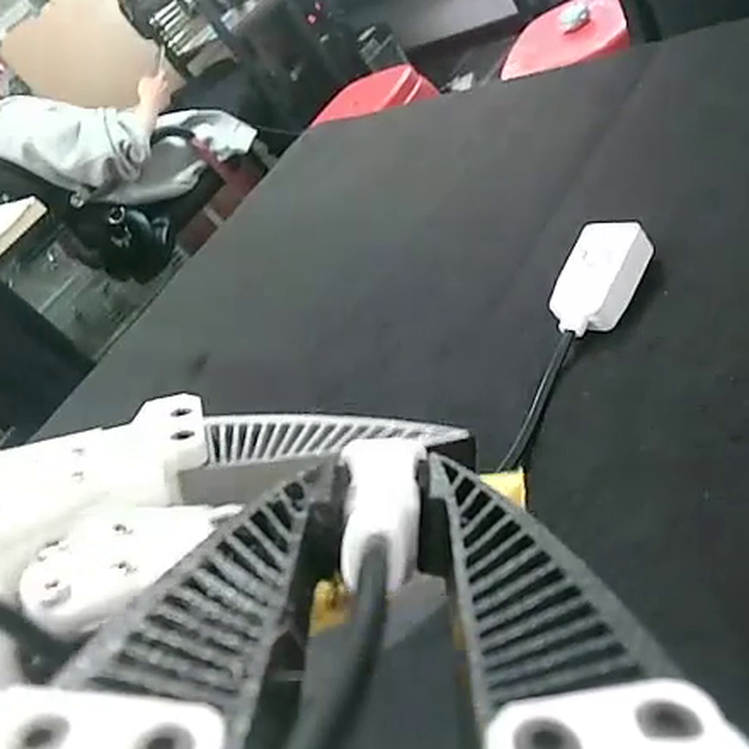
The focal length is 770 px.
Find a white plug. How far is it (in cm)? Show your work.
Pixel: (601, 274)
Edges: (572, 333), (627, 223)
Apparent size = sqrt((627 - 572)**2 + (333 - 223)**2) = 123 px
Physical size ~ 5.6 cm
Distance from the camera = focal length * physical size / apparent size = 770 * 5.6 / 123 = 35.1 cm
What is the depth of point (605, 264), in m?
0.339
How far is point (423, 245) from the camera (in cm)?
48.5
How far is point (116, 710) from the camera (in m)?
0.074
